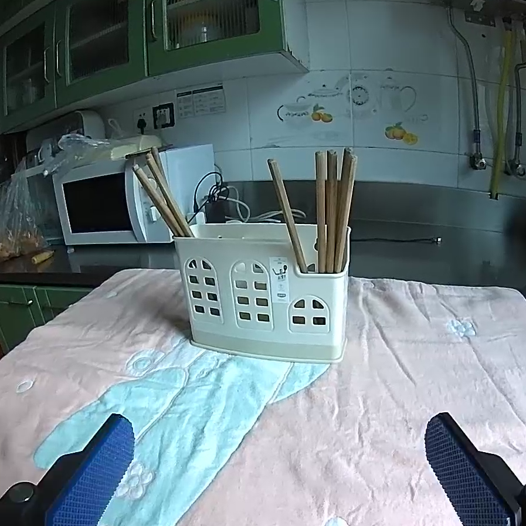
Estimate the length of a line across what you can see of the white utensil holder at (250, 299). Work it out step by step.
True size ≈ 15.8 cm
Edges: (257, 357), (262, 223)
Size in the image = √((262 - 257)² + (357 - 223)²) = 134 px
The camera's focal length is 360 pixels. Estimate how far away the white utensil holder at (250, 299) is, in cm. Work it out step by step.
Distance = focal length × true size / size in the image = 360 × 15.8 / 134 = 42.4 cm
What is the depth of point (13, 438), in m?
0.298
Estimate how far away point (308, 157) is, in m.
1.056
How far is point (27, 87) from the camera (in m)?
0.845
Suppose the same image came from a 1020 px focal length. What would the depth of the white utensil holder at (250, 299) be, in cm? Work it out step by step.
Distance = focal length × true size / size in the image = 1020 × 15.8 / 134 = 120.3 cm
